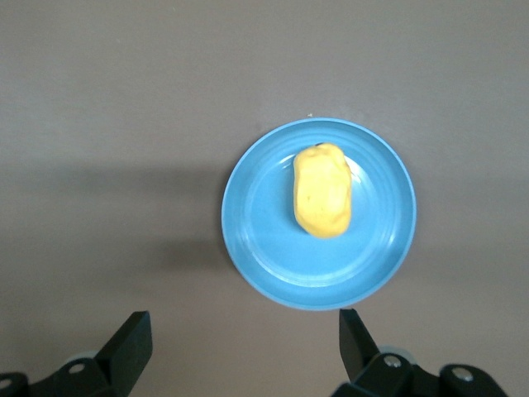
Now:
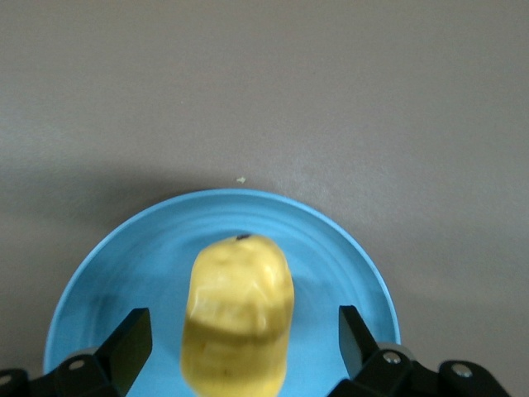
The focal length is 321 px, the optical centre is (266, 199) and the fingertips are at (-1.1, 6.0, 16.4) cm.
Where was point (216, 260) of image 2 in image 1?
[309, 155]
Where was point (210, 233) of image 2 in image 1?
[296, 148]
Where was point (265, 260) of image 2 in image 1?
[335, 152]
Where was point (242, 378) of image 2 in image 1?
[329, 214]
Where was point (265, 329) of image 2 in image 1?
[339, 187]
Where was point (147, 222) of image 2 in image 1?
[263, 144]
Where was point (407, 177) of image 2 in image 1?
[411, 100]
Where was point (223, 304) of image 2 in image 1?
[316, 176]
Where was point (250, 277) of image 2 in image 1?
[329, 161]
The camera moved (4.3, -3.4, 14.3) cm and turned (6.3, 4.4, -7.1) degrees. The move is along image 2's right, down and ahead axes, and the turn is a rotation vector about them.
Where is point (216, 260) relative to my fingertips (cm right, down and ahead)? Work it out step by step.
Match in image 1: (309, 155)
Lens distortion: small
Corrected for the turn = (309, 155) rotated by (-6.3, -4.4, 7.1) degrees = (287, 195)
Parallax in x = 287 - 216 = 71 px
Pixels from centre = 287 - 266 = 21 px
Depth = (focal length · move right - pixels from centre · move ahead) / parallax = (321 · 4.3 - 21 · 14.3) / 71 = (1380.3 - 300.3) / 71 = 1080 / 71 = 15.2 cm
Right of the camera = (x - centre x) · depth / focal length = (216 - 266) · 15.2 / 321 = -2.4 cm
Down from the camera = (y - centre y) · depth / focal length = (260 - 199) · 15.2 / 321 = 2.9 cm
From the fingertips = (right, down, depth) - fingertips = (-2.4, 2.9, 15.2) - (-1.1, 6.0, 16.4) = (-1.3, -3.1, -1.2) cm
Between the fingers? no
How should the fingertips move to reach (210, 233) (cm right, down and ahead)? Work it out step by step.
Match in image 1: (296, 148)
Lens distortion: small
Corrected for the turn = (296, 148) rotated by (-6.3, -4.4, 7.1) degrees = (275, 186)
Parallax in x = 275 - 210 = 65 px
Pixels from centre = 275 - 266 = 9 px
Depth = (focal length · move right - pixels from centre · move ahead) / parallax = (321 · 4.3 - 9 · 14.3) / 65 = (1380.3 - 128.7) / 65 = 1251.6 / 65 = 19.3 cm
Right of the camera = (x - centre x) · depth / focal length = (210 - 266) · 19.3 / 321 = -3.4 cm
Down from the camera = (y - centre y) · depth / focal length = (233 - 199) · 19.3 / 321 = 2.0 cm
From the fingertips = (right, down, depth) - fingertips = (-3.4, 2.0, 19.3) - (-1.1, 6.0, 16.4) = (-2.3, -4.0, 2.9) cm
Between the fingers? no
